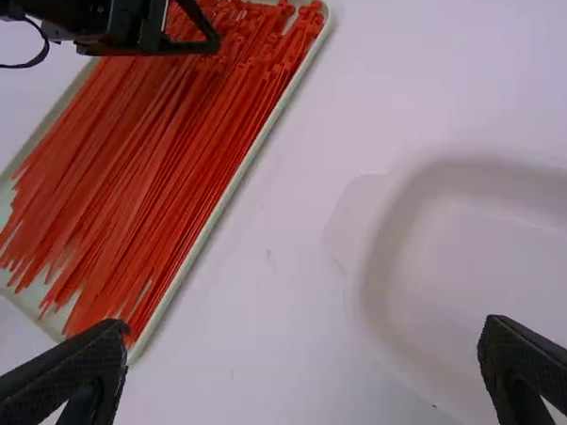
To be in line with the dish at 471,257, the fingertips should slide 105 millimetres to the right.
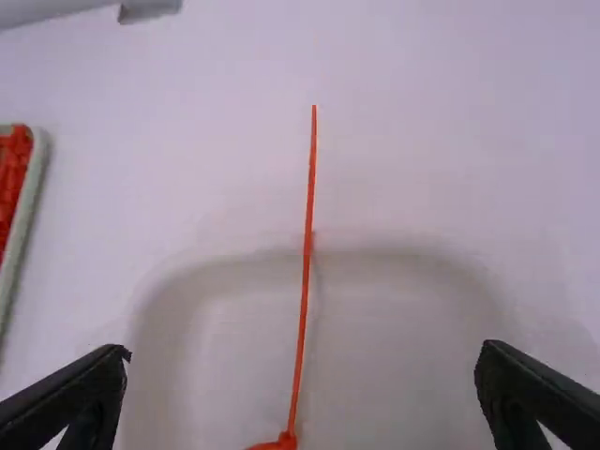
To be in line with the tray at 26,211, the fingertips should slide 207 millimetres to the left.
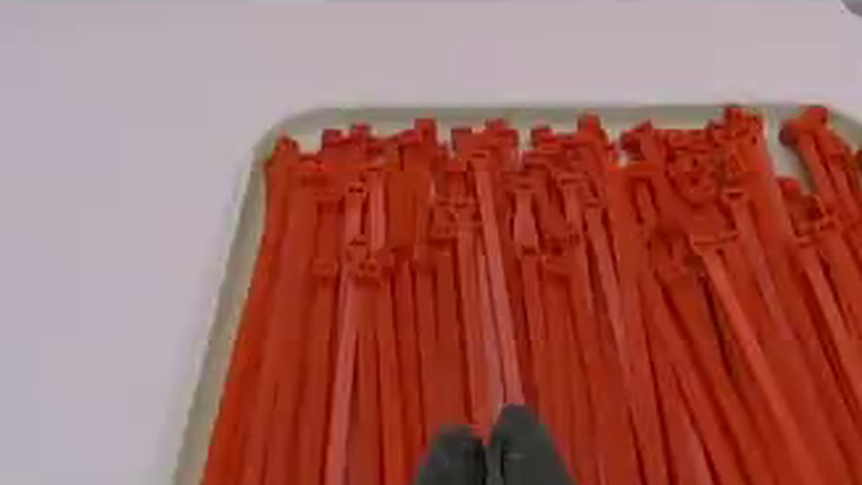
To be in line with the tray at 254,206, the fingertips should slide 90 millimetres to the left.
